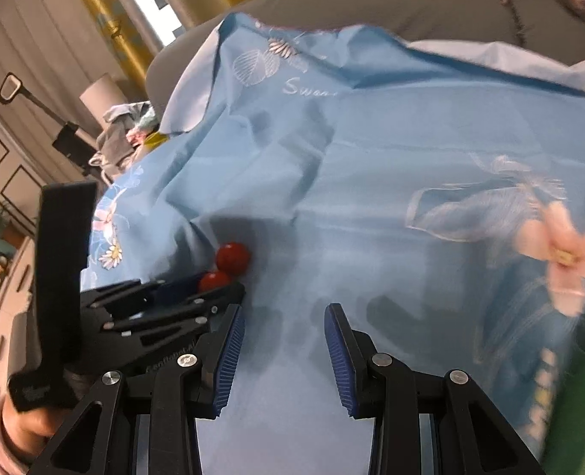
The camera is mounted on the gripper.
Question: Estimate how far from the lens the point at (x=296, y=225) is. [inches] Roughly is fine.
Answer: 8 in

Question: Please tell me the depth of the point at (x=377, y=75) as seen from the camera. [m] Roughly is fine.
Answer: 0.32 m

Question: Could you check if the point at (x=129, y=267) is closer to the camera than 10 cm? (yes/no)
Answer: No

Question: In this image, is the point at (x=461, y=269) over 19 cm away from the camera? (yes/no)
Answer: No

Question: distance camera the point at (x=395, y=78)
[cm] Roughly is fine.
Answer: 31 cm

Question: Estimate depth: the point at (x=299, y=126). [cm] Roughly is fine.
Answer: 28 cm

